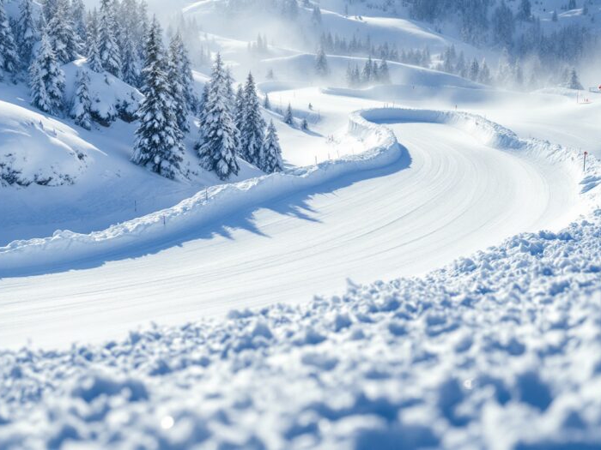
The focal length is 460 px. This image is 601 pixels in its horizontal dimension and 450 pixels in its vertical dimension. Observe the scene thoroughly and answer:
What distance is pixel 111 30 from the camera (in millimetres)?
50242

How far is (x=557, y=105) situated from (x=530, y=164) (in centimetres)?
5846

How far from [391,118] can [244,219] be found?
3776 cm

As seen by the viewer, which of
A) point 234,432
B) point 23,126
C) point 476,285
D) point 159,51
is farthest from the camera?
point 159,51

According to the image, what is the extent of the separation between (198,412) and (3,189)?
2585 centimetres

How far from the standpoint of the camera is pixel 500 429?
4.44 meters

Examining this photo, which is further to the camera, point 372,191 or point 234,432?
point 372,191

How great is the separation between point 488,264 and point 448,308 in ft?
9.50

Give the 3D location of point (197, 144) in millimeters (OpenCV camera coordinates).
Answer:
(-9329, -7331, 41409)

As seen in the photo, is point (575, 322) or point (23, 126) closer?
point (575, 322)

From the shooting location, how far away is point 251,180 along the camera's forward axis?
18.5 metres

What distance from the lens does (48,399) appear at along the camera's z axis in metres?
5.43

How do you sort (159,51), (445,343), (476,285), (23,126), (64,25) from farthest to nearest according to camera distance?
(64,25) → (159,51) → (23,126) → (476,285) → (445,343)

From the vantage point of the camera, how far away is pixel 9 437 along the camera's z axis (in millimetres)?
4741

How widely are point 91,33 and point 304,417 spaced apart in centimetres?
5127

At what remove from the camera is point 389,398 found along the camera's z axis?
4919 millimetres

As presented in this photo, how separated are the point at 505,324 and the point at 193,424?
4235mm

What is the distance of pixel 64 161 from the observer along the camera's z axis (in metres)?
27.4

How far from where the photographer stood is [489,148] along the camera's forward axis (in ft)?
94.0

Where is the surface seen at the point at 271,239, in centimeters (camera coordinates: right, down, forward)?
(-87, 44, 1378)

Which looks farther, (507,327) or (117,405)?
(507,327)

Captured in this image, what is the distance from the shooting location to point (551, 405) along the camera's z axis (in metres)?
4.65

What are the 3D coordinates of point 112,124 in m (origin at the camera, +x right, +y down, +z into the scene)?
(-16.47, -8.77, 39.69)
